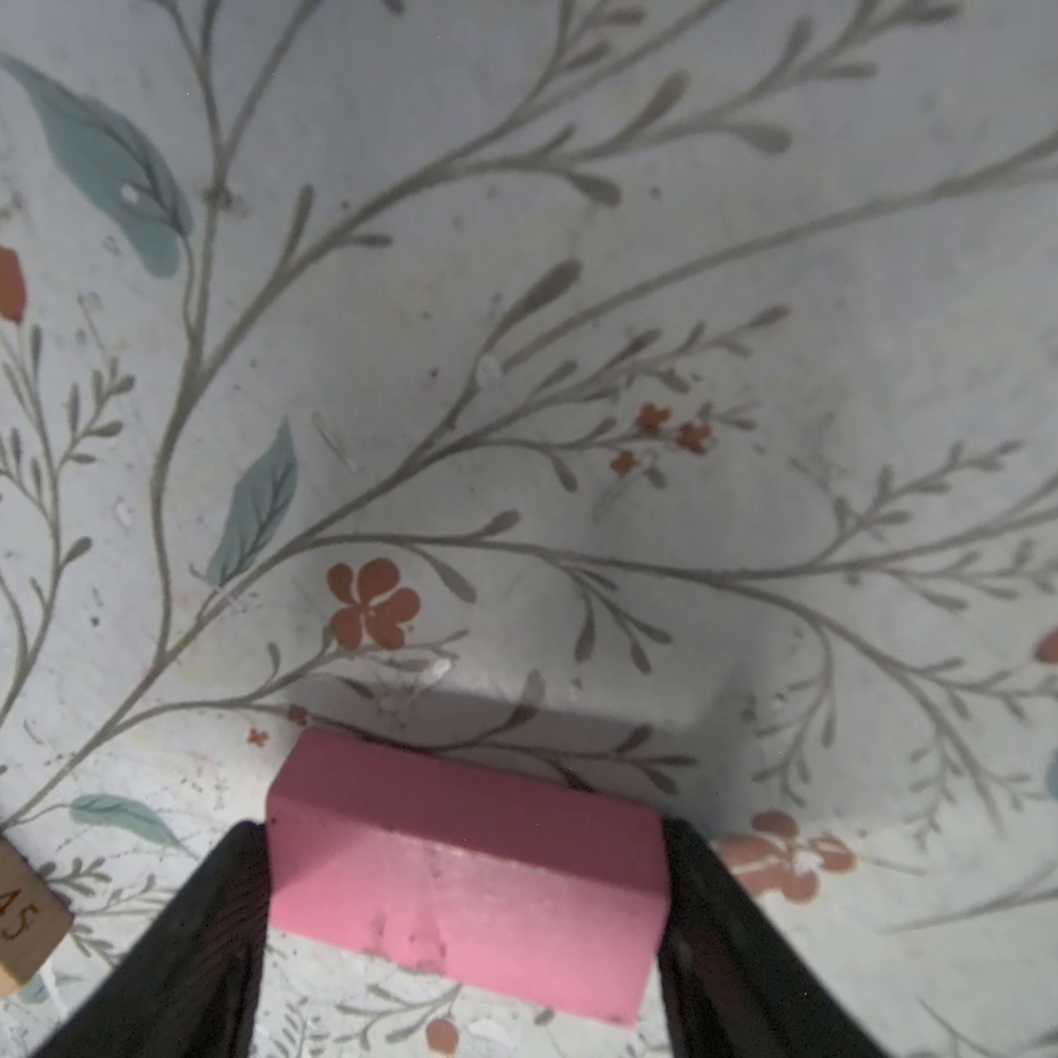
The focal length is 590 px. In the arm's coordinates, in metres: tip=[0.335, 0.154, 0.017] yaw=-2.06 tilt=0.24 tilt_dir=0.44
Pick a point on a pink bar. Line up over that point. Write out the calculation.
Pink bar: at (497, 879)
Where the gripper would land: (457, 855)
Error right in the image ≈ 0.008 m
Error up in the image ≈ 0.004 m
Image right, in the arm's axes = (cos(yaw), sin(yaw)) = (cos(-2.06), sin(-2.06)) = (-0.470, -0.883)
Image up, in the arm's axes = (-sin(yaw), cos(yaw)) = (0.883, -0.470)
Move = error right × image right + error up × image up = 0.008 × (-0.470, -0.883) + 0.004 × (0.883, -0.470) = (0.000, -0.009) m
Goal = tip + move = (0.335, 0.154) + (0.000, -0.009) = (0.335, 0.145) m
Length of the move = √(0.000² + (-0.009)²) = 0.009 m
Lined up before the move (within 0.02 m)? 0.009 < 0.02, so yes
